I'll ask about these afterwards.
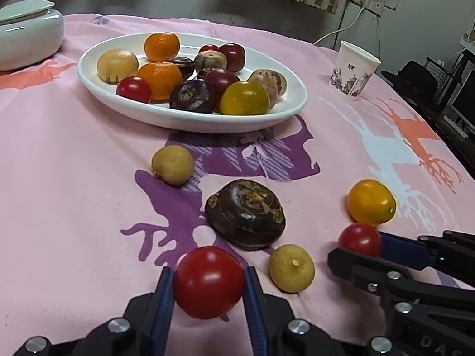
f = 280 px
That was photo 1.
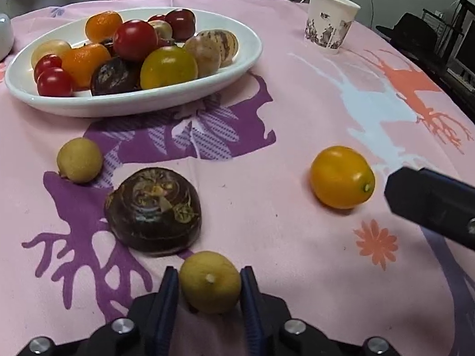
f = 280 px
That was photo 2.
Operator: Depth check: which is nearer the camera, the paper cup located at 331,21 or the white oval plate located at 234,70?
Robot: The white oval plate
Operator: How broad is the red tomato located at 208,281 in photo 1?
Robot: 1.2 in
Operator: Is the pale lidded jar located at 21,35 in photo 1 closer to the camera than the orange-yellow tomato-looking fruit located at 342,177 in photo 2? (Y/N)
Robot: N
